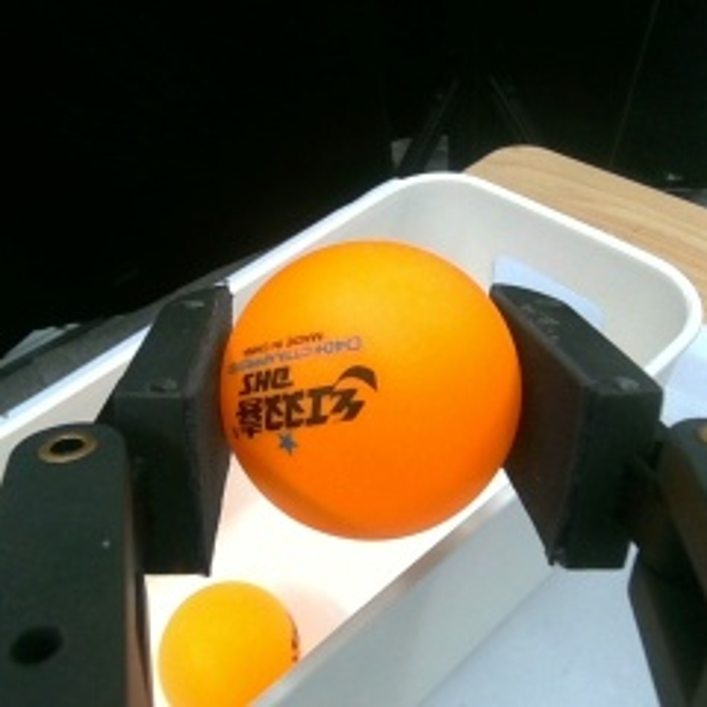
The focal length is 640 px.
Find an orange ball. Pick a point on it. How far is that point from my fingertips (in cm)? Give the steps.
Where the fingertips would meet: at (364, 390), depth ≈ 11.2 cm
Orange ball: at (372, 378), depth ≈ 7.6 cm
Forward = object depth - fingertip depth = 7.6 - 11.2 = -3.6 cm
Right of the fingertips ≈ -0.2 cm
Down from the fingertips ≈ -0.4 cm
Total distance = √(forward² + right² + down²) = √((-3.6)² + (-0.2)² + (-0.4)²) = 3.6 cm
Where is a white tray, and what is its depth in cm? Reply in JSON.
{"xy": [396, 602], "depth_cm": 11.7}
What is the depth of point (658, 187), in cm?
132.1
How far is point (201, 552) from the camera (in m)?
0.080
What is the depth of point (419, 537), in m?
0.225
